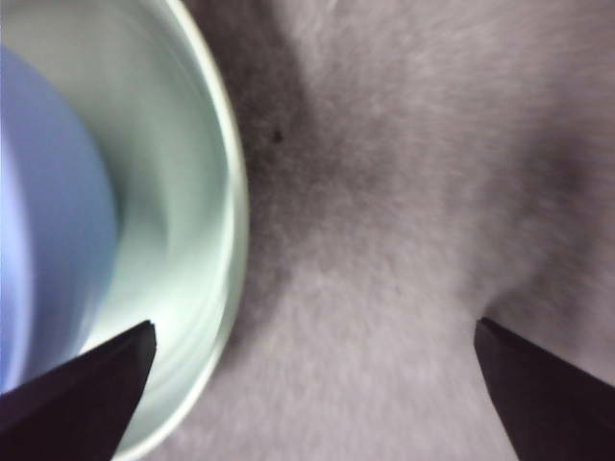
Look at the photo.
### Work out which of pixel <58, 400> and pixel <372, 197> is closer to the camera.
Pixel <58, 400>

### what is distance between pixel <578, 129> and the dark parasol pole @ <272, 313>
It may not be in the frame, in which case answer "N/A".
N/A

### Point to a bowl. It may not be in the frame, in which case answer "N/A".
<38, 221>

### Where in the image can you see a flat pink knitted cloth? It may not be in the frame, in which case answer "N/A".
N/A

